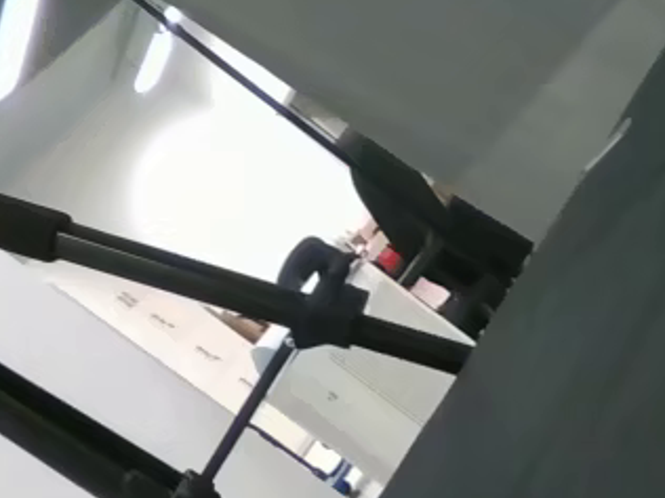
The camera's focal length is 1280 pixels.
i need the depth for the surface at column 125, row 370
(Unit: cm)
279
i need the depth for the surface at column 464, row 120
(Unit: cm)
214
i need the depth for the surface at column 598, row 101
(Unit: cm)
203
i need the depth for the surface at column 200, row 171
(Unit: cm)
716
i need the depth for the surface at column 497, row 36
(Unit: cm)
201
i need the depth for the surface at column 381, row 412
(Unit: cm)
275
